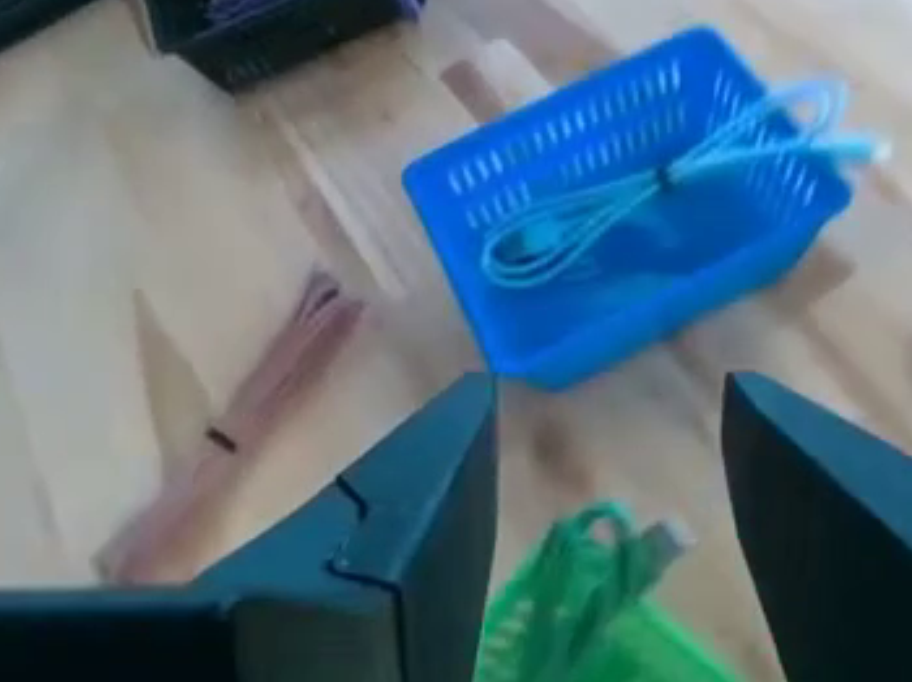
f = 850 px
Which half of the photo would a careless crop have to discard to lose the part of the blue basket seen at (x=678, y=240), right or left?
right

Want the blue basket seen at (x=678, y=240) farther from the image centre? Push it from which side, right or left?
left

